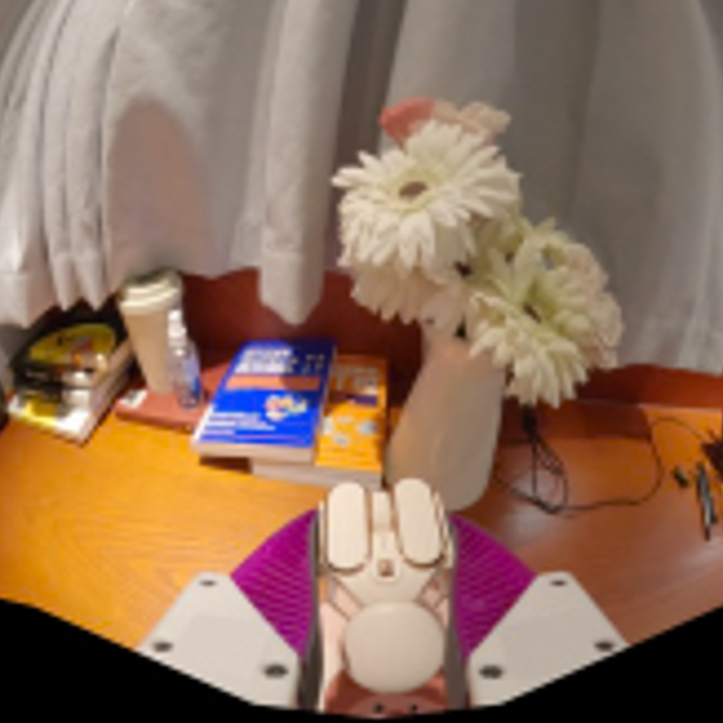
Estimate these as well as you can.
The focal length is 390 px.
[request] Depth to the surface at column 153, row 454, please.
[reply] 43.8 centimeters
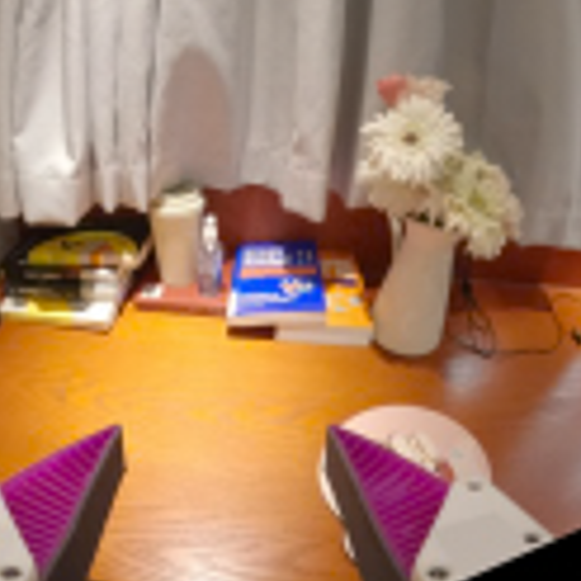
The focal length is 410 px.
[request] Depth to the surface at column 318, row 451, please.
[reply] 47.7 centimeters
